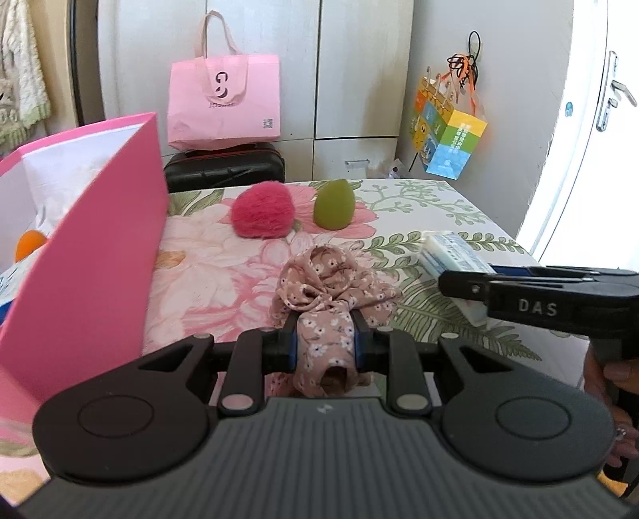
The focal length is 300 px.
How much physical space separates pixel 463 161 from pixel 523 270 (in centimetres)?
60.7

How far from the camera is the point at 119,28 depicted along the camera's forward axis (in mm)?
538

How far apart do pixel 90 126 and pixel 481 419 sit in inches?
14.60

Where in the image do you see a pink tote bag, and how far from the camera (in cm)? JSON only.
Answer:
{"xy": [224, 103], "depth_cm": 70.9}

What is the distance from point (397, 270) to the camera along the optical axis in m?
0.250

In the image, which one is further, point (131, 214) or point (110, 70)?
point (110, 70)

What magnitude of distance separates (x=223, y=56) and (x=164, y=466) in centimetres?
89.2

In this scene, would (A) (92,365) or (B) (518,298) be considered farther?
(B) (518,298)

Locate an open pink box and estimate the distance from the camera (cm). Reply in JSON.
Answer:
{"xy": [84, 255], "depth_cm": 10.6}

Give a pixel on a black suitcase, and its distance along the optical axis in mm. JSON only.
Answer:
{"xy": [226, 167], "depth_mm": 739}

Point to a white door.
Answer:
[591,139]

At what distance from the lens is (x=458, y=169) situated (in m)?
0.723

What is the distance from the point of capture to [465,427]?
0.158ft

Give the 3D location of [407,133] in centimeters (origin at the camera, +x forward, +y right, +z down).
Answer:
(103.7, 32.0, -42.6)

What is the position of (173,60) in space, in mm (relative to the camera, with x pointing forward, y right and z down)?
(676, -441, -549)

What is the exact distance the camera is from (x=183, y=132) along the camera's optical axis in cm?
69.6

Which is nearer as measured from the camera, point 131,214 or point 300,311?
point 300,311

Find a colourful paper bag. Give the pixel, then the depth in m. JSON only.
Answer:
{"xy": [449, 135], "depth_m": 0.652}

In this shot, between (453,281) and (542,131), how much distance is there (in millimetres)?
552

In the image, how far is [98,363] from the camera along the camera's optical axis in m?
0.103

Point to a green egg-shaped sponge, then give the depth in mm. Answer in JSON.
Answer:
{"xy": [334, 203], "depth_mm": 283}

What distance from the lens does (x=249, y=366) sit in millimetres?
76

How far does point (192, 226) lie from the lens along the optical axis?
280mm
